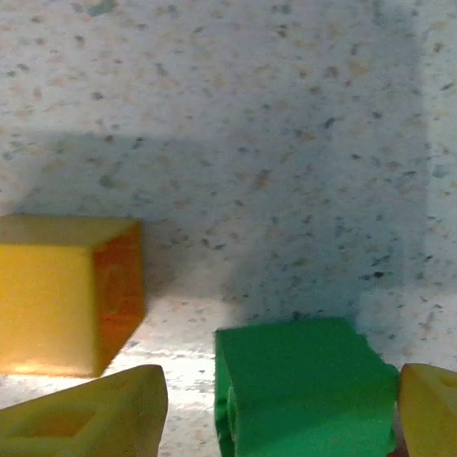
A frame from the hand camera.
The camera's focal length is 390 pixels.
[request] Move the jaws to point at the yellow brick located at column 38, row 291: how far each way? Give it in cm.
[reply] left: 5 centimeters; up: 3 centimeters
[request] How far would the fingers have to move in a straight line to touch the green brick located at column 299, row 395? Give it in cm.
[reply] 1 centimeter
